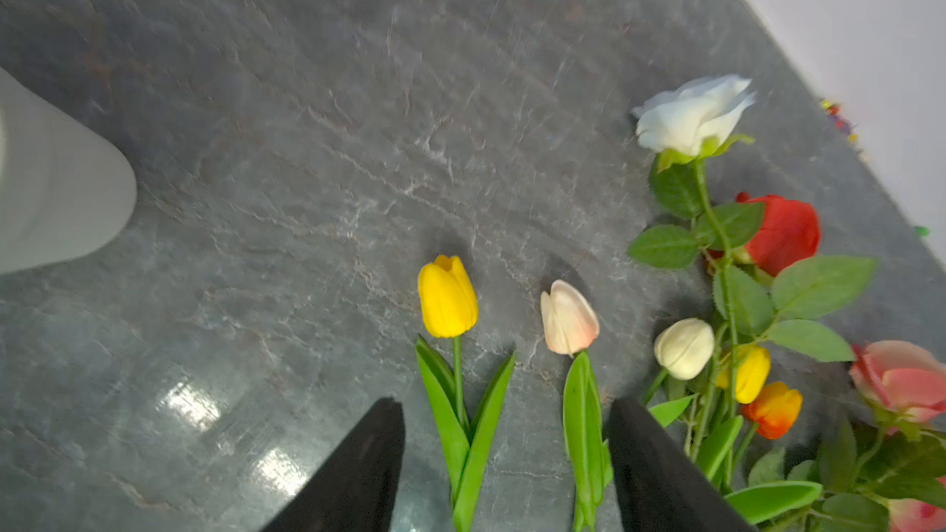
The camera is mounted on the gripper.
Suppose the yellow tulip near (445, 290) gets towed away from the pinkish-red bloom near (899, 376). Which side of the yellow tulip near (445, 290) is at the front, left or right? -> left
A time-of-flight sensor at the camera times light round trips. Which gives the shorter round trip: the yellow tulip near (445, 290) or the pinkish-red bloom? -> the yellow tulip
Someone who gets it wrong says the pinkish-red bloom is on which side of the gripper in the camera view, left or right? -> left
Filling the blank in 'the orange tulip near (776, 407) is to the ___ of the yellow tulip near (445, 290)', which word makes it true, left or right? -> right
